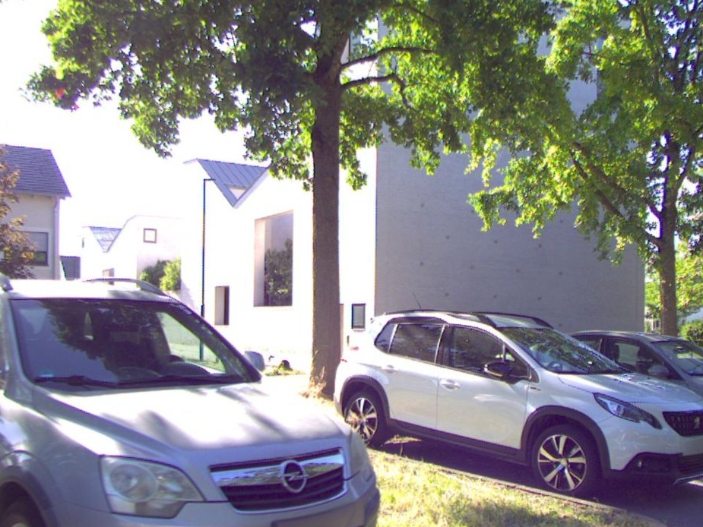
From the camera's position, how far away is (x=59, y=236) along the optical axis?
112ft

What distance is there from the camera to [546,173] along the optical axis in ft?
70.9

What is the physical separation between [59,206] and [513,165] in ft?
72.0

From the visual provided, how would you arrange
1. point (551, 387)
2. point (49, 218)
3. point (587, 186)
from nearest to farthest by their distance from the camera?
point (551, 387)
point (587, 186)
point (49, 218)

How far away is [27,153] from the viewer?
121ft

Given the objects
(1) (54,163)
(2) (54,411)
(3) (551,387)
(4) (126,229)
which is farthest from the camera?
(4) (126,229)

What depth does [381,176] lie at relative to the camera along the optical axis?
2925 cm

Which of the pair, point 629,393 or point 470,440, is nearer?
point 629,393

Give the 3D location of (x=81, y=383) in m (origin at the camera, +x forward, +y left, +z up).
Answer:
(3.67, 1.35, -0.58)

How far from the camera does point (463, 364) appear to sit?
7541 mm

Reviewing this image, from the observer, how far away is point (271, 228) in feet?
147

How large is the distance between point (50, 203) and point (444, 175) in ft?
58.1

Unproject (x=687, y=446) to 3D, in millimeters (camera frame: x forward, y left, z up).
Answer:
(6360, -2802, -1483)

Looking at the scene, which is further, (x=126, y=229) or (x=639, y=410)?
(x=126, y=229)

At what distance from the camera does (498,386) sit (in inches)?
282

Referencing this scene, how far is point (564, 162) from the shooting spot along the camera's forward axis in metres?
19.1

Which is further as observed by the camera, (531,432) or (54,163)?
(54,163)

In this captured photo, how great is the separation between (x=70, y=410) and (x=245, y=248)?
118ft

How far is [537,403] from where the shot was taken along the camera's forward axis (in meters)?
6.82

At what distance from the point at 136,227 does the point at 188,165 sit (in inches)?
445

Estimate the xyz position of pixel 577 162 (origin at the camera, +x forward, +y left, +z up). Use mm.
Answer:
(20392, -5915, 2514)

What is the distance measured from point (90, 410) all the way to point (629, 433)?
4.61 metres

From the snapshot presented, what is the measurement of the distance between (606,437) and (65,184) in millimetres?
32742
